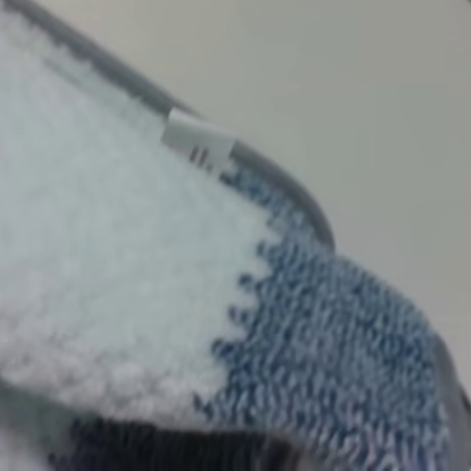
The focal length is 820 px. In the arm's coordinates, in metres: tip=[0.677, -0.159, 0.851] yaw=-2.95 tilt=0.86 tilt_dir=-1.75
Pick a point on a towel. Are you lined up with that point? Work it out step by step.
Towel: pixel (148, 290)
Spot straight below the gripper: (212, 379)
Gap right in the image ≈ -0.010 m
Gap up in the image ≈ 0.016 m
Image right, in the arm's axes = (cos(yaw), sin(yaw)) = (cos(-2.95), sin(-2.95)) = (-0.982, -0.190)
Image up, in the arm's axes = (-sin(yaw), cos(yaw)) = (0.190, -0.982)
Move = gap right × image right + gap up × image up = -0.010 × (-0.982, -0.190) + 0.016 × (0.190, -0.982) = (0.013, -0.014) m
New position = tip + move = (0.677, -0.159) + (0.013, -0.014) = (0.690, -0.173) m
Length of the move = √(0.013² + (-0.014)²) = 0.019 m
Lined up (within 0.02 m)? 0.019 < 0.02, so yes
